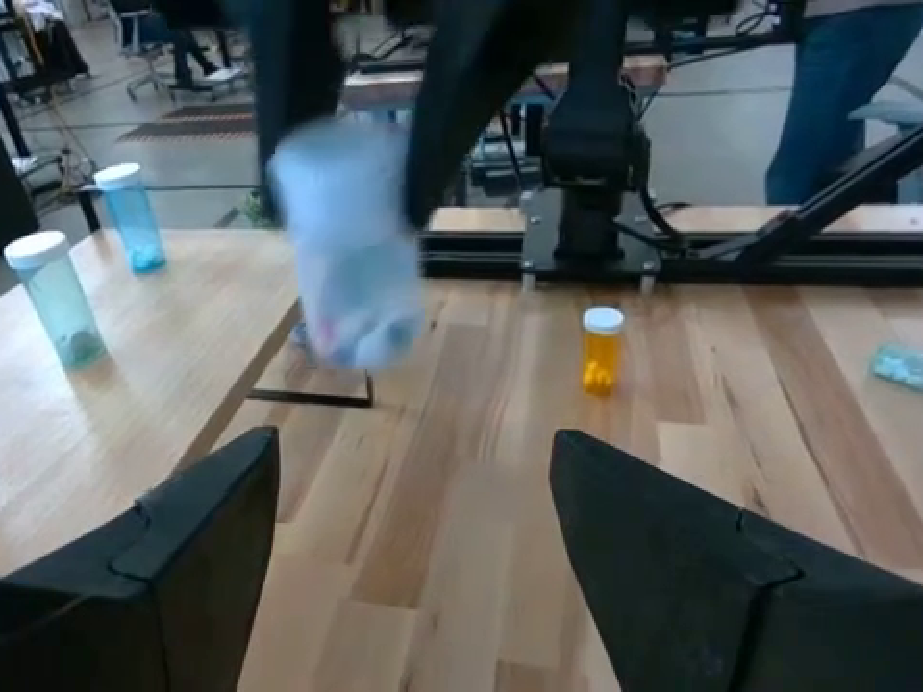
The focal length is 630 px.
Query: Would moving the white cap @ (41, 248) leftward in the camera view bring it horizontally closer to the orange bottle @ (604, 318)?
Result: No
Query: If this image were mirrored left-to-right, would the white cap @ (41, 248) then be to the left or right of the orange bottle @ (604, 318)?
Result: Right
